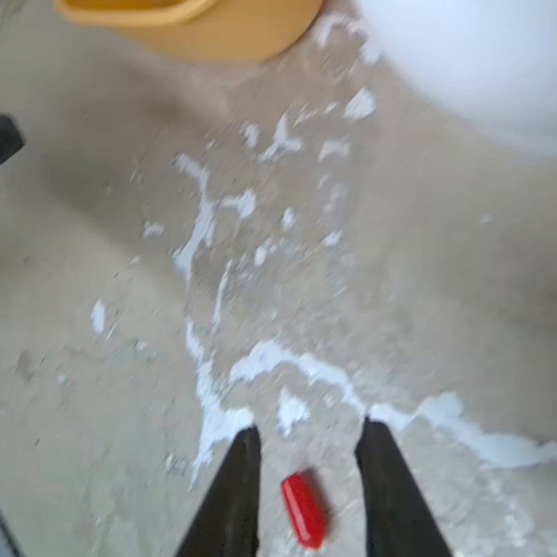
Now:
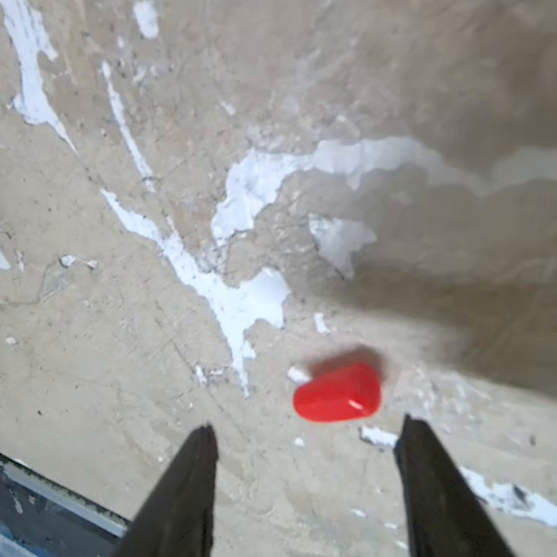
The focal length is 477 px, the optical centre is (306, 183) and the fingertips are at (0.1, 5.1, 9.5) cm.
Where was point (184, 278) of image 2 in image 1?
[199, 391]
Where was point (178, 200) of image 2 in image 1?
[223, 345]
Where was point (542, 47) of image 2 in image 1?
[405, 361]
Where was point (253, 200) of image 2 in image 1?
[260, 365]
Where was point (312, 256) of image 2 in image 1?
[273, 412]
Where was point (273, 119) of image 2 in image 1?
[290, 330]
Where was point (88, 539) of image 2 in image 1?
out of view
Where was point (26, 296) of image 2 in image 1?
[97, 354]
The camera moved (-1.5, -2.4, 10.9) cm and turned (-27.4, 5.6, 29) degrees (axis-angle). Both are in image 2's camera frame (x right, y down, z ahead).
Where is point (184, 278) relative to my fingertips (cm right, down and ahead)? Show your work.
Same point in image 1: (199, 391)
Lens distortion: small, but non-square pixels can throw off triangulation
Depth by eye: about 13.7 cm
Right of the camera = (x - centre x) * depth / focal length = (184 - 306) * 13.7 / 477 = -3.5 cm
Down from the camera = (y - centre y) * depth / focal length = (278 - 183) * 13.7 / 477 = 2.7 cm
From the fingertips = (right, down, depth) - fingertips = (-3.5, 2.7, 13.7) - (0.1, 5.1, 9.5) = (-3.6, -2.4, 4.2) cm
Between the fingers? no
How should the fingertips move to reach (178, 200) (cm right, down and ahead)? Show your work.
Same point in image 1: (223, 345)
Lens distortion: small, but non-square pixels can throw off triangulation
Depth by eye: about 12.7 cm
Right of the camera = (x - centre x) * depth / focal length = (178 - 306) * 12.7 / 477 = -3.4 cm
Down from the camera = (y - centre y) * depth / focal length = (200 - 183) * 12.7 / 477 = 0.5 cm
From the fingertips = (right, down, depth) - fingertips = (-3.4, 0.5, 12.7) - (0.1, 5.1, 9.5) = (-3.5, -4.6, 3.2) cm
Between the fingers? no
